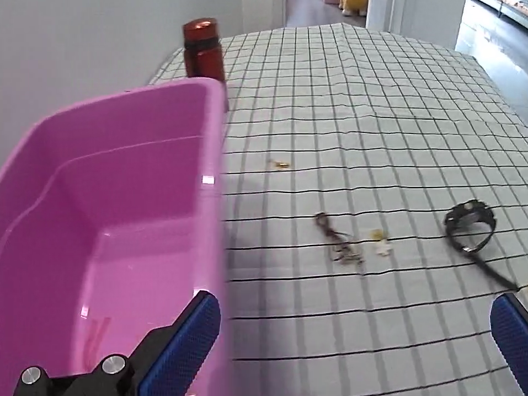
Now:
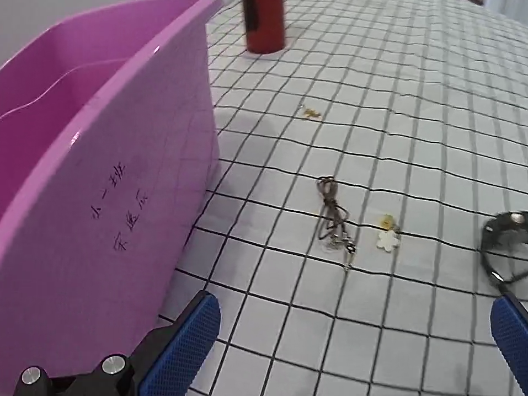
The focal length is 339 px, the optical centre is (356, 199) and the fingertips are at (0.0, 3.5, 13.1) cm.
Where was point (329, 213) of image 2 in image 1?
[333, 240]
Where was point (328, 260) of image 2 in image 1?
[346, 273]
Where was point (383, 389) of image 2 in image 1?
[423, 347]
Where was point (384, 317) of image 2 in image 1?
[402, 300]
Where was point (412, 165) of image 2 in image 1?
[376, 188]
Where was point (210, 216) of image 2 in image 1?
[239, 268]
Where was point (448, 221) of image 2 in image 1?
[418, 222]
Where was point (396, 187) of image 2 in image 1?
[372, 208]
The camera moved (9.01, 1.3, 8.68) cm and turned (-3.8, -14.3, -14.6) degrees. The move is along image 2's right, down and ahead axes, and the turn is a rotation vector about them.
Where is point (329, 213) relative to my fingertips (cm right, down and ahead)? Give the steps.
Match in image 1: (333, 240)
Lens distortion: small
Without the rotation = (333, 240) rotated by (3.8, 14.3, 14.6) degrees = (410, 221)
Disparity in x = 410 − 329 = 81 px
Pixels from centre = 410 − 356 = 54 px
Depth = (focal length × move right − pixels from centre × move ahead) ÷ disparity = (339 × 9.01 − 54 × 8.68) ÷ 81 = (3054.39 − 468.72) ÷ 81 = 2585.67 ÷ 81 = 31.9 cm
Right of the camera = (x − centre x) × depth ÷ focal length = (329 − 356) × 31.9 ÷ 339 = -2.5 cm
Down from the camera = (y − centre y) × depth ÷ focal length = (213 − 199) × 31.9 ÷ 339 = 1.3 cm
Offset = (right, down, depth) − fingertips = (-2.5, 1.3, 31.9) − (0.0, 3.5, 13.1) = (-2.5, -2.2, 18.8) cm
If I closed now, would that point be between the fingertips? no
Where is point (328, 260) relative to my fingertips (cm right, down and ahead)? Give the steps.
Match in image 1: (346, 273)
Lens distortion: small
Without the rotation = (346, 273) rotated by (3.8, 14.3, 14.6) degrees = (415, 257)
Disparity in x = 415 − 328 = 87 px
Pixels from centre = 415 − 356 = 59 px
Depth = (focal length × move right − pixels from centre × move ahead) ÷ disparity = (339 × 9.01 − 59 × 8.68) ÷ 87 = (3054.39 − 512.12) ÷ 87 = 2542.27 ÷ 87 = 29.2 cm
Right of the camera = (x − centre x) × depth ÷ focal length = (328 − 356) × 29.2 ÷ 339 = -2.4 cm
Down from the camera = (y − centre y) × depth ÷ focal length = (260 − 199) × 29.2 ÷ 339 = 5.3 cm
Offset = (right, down, depth) − fingertips = (-2.4, 5.3, 29.2) − (0.0, 3.5, 13.1) = (-2.4, 1.8, 16.1) cm
If I closed now, would that point be between the fingertips? no
